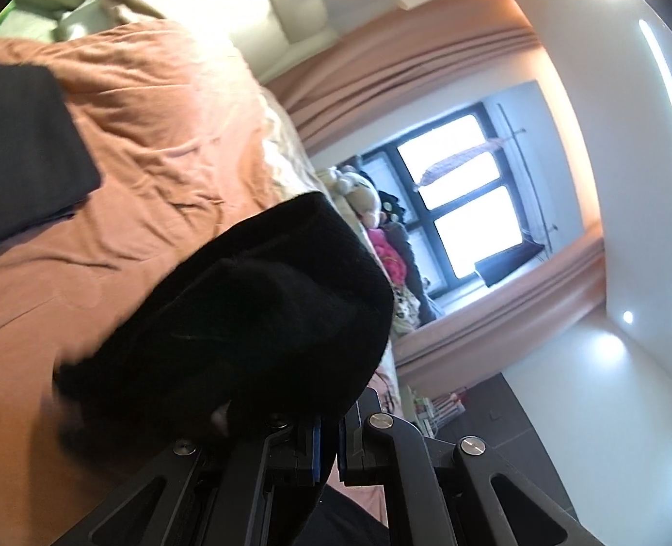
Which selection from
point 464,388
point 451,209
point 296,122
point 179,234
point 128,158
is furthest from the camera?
point 451,209

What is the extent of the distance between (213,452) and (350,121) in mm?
1645

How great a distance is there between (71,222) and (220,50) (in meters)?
0.614

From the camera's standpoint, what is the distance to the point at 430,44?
4.098 feet

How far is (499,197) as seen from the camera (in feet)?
7.911

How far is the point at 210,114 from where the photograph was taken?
1.830 ft

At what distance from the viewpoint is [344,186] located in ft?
5.421

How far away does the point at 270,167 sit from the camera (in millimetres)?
953

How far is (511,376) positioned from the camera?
1.915 m

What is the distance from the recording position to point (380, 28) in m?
1.248

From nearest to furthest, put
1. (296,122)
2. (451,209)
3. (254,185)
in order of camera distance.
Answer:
(254,185) → (296,122) → (451,209)

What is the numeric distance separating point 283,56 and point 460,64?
0.974m

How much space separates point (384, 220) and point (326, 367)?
2.182 metres

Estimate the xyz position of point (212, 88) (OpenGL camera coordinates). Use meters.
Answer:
(-0.272, 0.419, -0.538)

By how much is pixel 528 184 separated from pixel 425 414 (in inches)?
78.16

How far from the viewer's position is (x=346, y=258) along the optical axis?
8.3 cm

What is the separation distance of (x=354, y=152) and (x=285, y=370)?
1746 millimetres

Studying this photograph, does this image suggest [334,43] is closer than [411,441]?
No

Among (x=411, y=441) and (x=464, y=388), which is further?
(x=464, y=388)

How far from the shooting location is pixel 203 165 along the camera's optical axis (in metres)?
0.567

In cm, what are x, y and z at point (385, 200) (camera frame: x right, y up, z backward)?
(39.1, 56.9, -230.6)

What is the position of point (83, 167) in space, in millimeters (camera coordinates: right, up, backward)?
(-291, 127, -239)

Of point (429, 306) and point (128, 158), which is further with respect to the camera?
point (429, 306)
